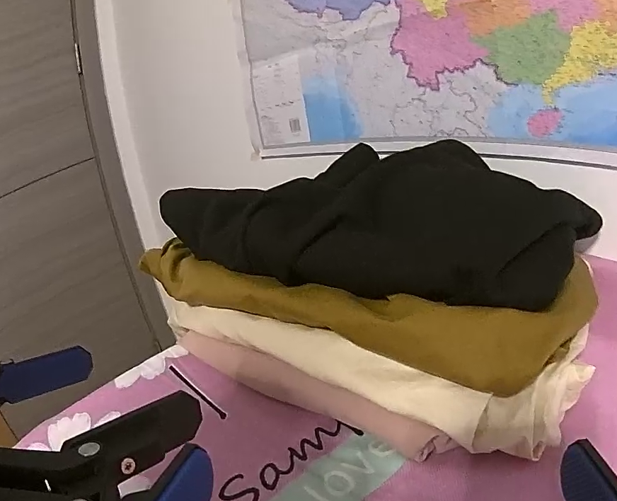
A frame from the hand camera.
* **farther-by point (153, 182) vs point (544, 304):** 1.056 m.
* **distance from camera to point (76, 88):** 1.179 m.
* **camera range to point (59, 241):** 1.200 m.
